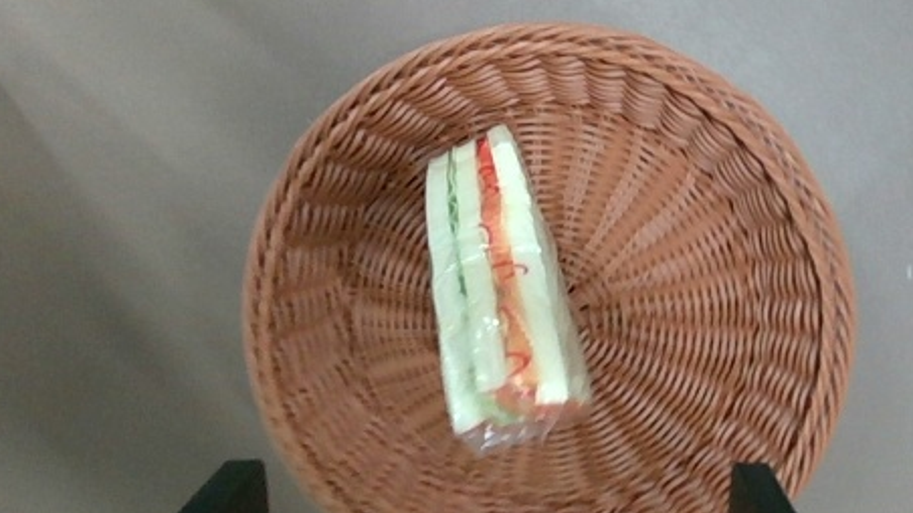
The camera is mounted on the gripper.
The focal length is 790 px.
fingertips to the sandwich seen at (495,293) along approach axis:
17 centimeters
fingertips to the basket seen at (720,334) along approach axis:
24 centimeters
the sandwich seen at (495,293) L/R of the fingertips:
left
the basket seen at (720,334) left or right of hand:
right
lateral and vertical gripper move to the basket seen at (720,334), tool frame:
right 10 centimeters / down 5 centimeters
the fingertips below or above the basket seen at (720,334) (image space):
below
